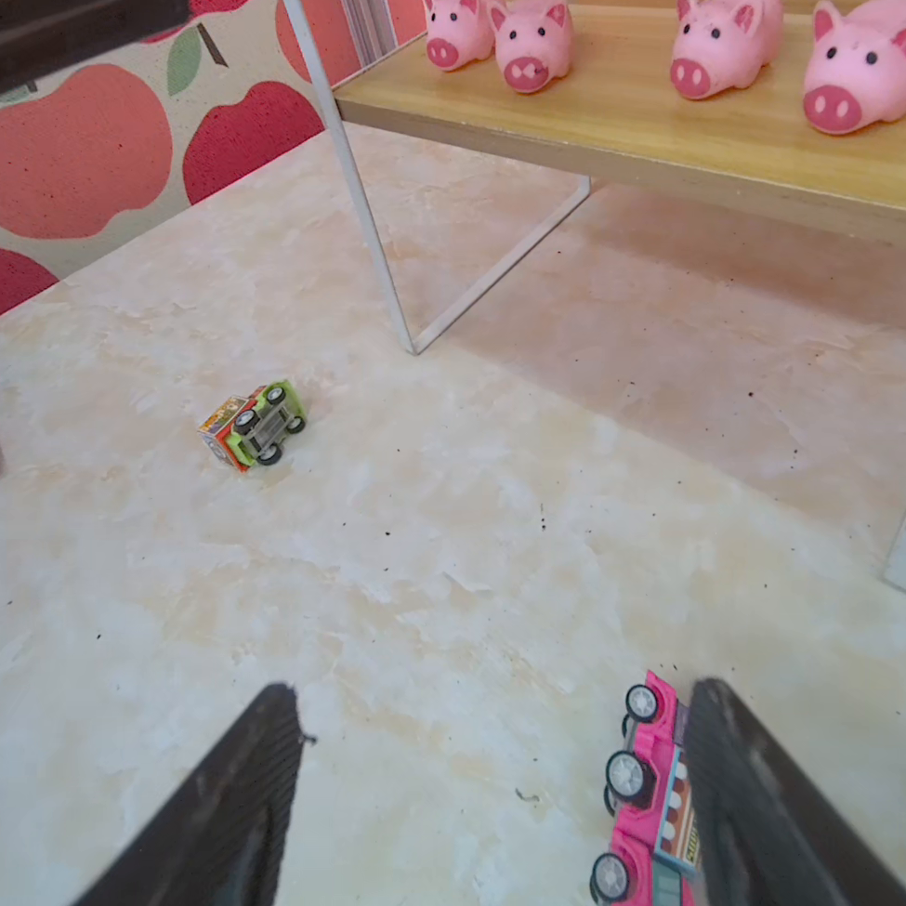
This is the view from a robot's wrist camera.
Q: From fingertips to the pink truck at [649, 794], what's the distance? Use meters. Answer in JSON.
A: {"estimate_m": 0.141}
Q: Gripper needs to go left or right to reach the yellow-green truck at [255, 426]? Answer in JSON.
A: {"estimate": "left"}
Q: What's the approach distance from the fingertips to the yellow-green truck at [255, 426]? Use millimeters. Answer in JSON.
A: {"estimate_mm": 244}
